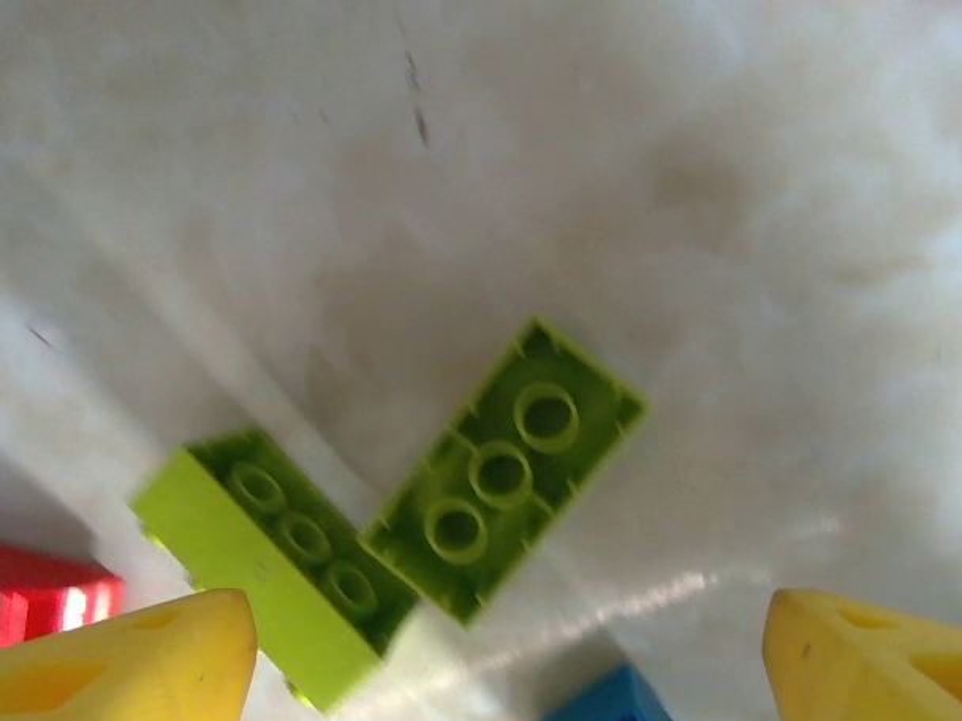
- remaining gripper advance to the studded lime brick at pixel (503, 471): 48 millimetres.
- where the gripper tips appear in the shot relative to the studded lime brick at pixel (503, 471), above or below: Below.
